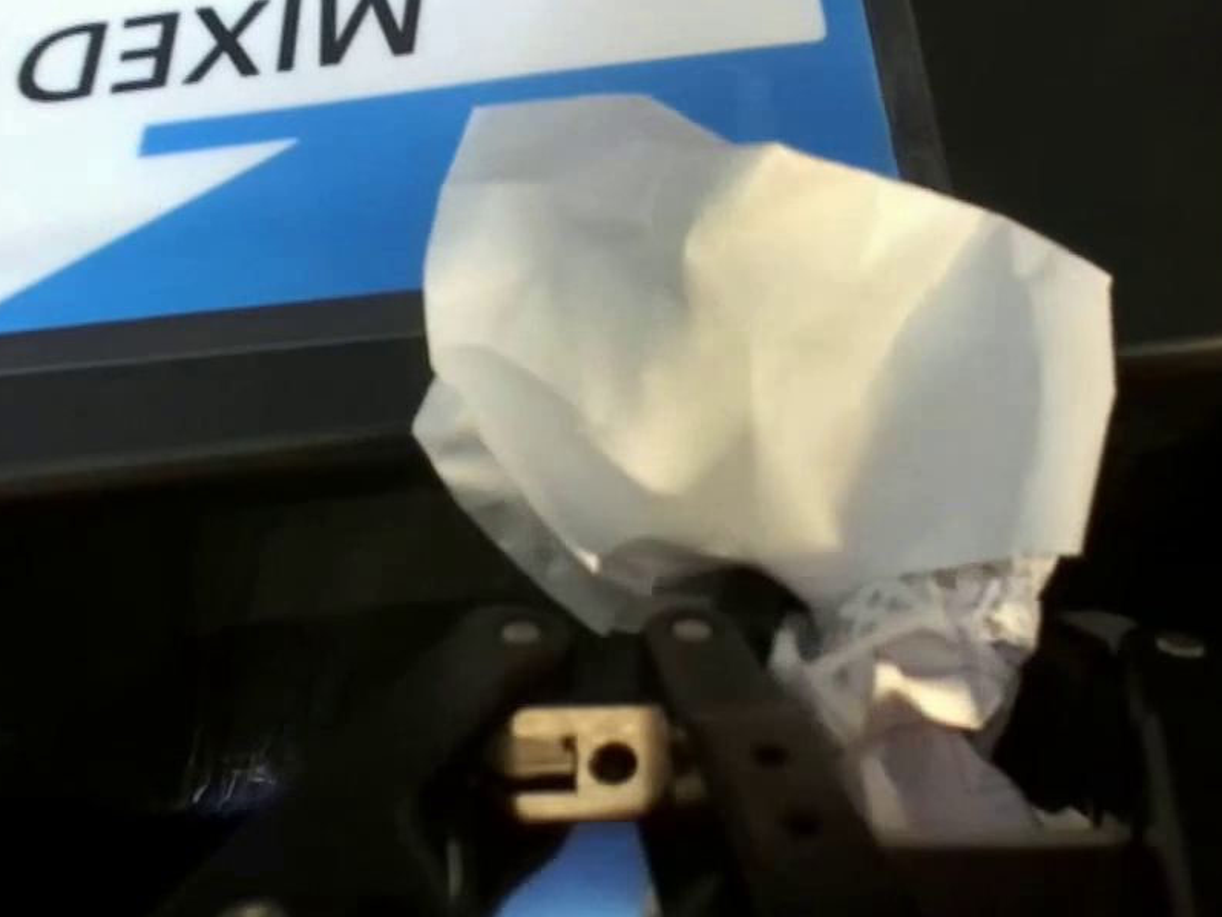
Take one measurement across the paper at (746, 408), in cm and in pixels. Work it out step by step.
Real size ≈ 8.6 cm
Edge pixels: (428, 260), (1060, 555)
Size in pixels = √((1060 − 428)² + (555 − 260)²) = 697 px
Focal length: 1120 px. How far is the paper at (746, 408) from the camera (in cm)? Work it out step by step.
Depth = focal length × real size / size in pixels = 1120 × 8.6 / 697 = 13.8 cm
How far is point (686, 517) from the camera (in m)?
0.139
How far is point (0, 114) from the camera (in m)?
0.191
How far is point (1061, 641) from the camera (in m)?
0.128
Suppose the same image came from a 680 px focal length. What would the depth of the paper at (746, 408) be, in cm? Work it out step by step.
Depth = focal length × real size / size in pixels = 680 × 8.6 / 697 = 8.4 cm
